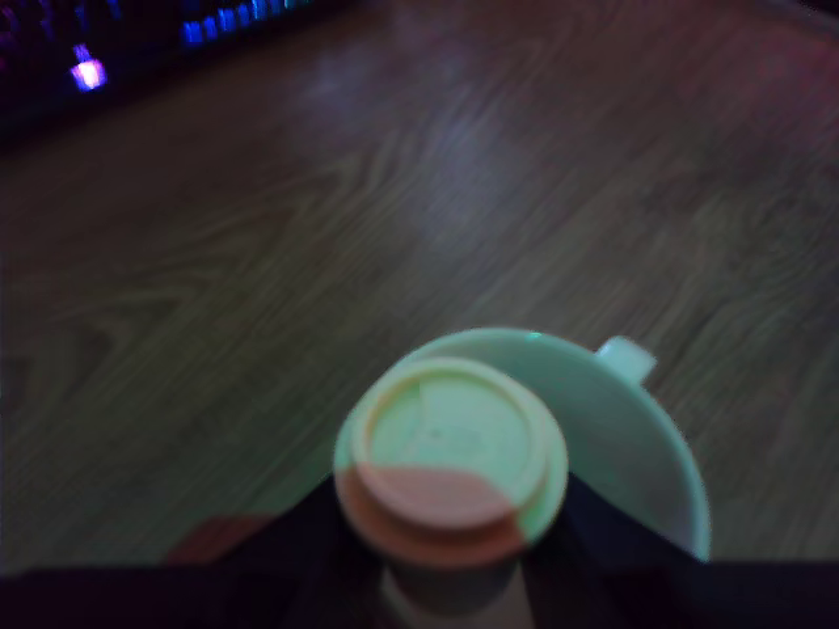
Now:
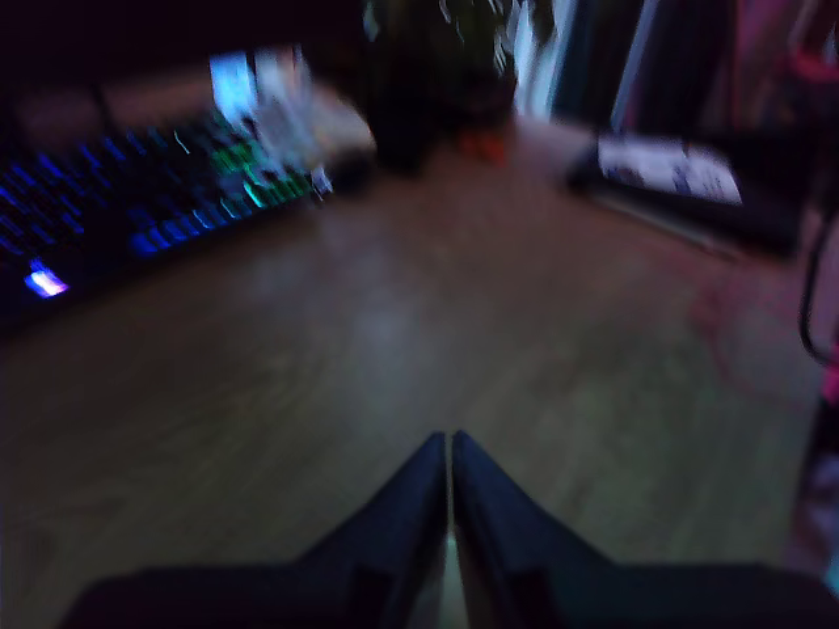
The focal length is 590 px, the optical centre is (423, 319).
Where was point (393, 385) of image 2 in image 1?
[475, 195]
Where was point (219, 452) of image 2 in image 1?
[280, 256]
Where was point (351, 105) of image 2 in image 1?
out of view
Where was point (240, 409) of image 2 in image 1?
[302, 213]
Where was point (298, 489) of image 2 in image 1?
[366, 298]
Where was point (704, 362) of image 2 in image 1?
out of view
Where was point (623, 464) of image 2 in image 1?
[751, 290]
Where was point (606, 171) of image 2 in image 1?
out of view
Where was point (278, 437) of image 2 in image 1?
[344, 243]
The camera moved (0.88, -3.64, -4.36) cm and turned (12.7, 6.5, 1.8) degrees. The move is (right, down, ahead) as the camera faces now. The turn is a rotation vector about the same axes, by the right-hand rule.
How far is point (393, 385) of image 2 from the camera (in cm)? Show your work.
Same point in image 1: (475, 195)
Lens distortion: small
With the camera's turn undone = (475, 195) rotated by (-12.7, -6.5, -1.8) degrees = (405, 327)
Disparity in y = 327 - 385 = -58 px
Pixels from centre = 327 - 319 = 8 px
Depth = (focal length * move down - pixels from centre * move ahead) / disparity = (590 * (-3.64) - 8 * (-4.36)) / (-58) = (-2147.6 - (-34.88)) / (-58) = -2112.72 / (-58) = 36.4 cm
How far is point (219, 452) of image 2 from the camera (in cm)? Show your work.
Same point in image 1: (280, 256)
Lens distortion: small
With the camera's turn undone = (280, 256) rotated by (-12.7, -6.5, -1.8) degrees = (206, 393)
Disparity in y = 393 - 452 = -59 px
Pixels from centre = 393 - 319 = 74 px
Depth = (focal length * move down - pixels from centre * move ahead) / disparity = (590 * (-3.64) - 74 * (-4.36)) / (-59) = (-2147.6 - (-322.64)) / (-59) = -1824.96 / (-59) = 30.9 cm
